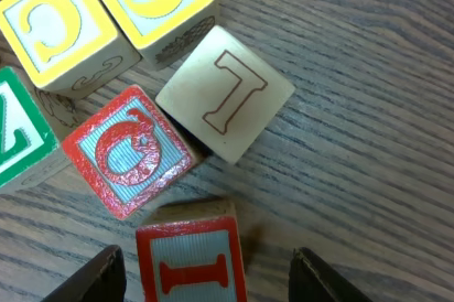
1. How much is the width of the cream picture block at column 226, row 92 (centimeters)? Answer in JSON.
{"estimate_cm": 3.0}
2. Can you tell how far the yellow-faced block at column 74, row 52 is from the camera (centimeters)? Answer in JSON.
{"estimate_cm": 10.6}
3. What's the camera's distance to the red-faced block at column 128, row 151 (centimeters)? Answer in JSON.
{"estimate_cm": 10.4}
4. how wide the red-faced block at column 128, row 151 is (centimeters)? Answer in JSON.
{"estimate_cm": 2.9}
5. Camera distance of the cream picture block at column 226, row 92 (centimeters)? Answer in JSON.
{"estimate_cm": 10.2}
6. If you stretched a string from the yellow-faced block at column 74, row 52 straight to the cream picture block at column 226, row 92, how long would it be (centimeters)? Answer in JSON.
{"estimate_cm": 4.7}
